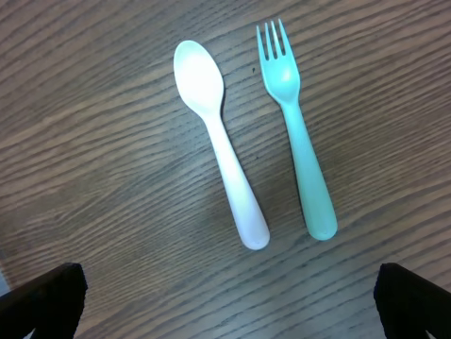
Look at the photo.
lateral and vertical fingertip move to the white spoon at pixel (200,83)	left 0.7 in / up 1.4 in
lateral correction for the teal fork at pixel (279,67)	right
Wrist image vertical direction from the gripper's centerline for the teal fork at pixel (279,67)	up
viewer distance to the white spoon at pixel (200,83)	8.6 in
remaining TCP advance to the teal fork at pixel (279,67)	6.1 in
